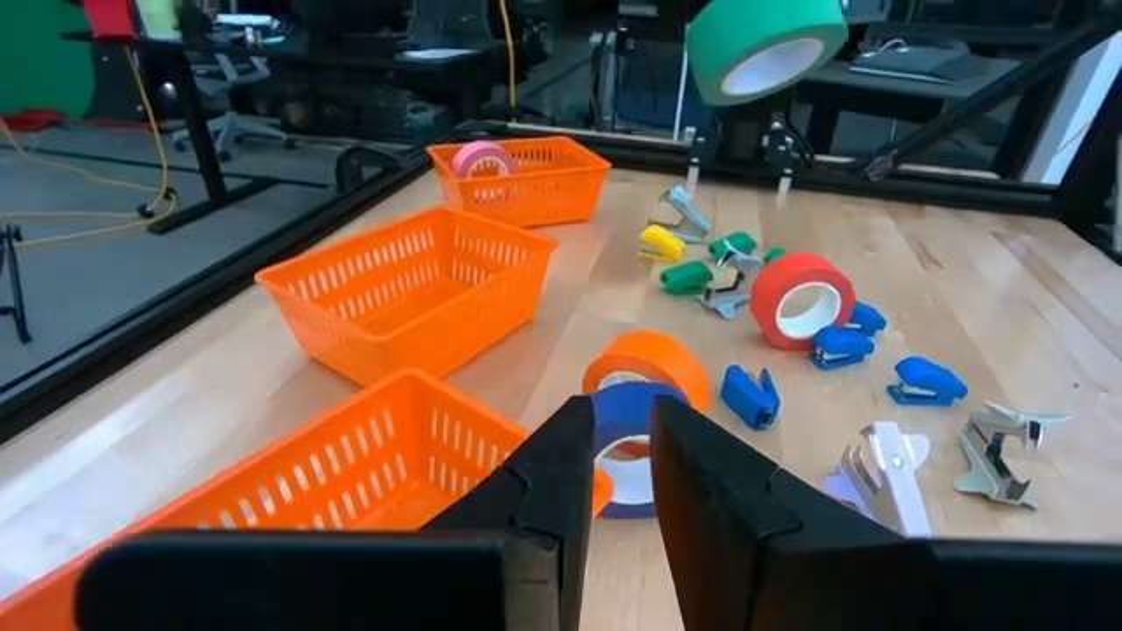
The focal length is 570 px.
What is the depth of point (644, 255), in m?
0.498
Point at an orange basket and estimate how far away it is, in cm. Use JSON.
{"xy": [547, 195], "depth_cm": 52.4}
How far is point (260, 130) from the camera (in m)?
3.589
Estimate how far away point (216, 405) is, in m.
0.312
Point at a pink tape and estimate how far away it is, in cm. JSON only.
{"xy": [481, 158], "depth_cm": 55.3}
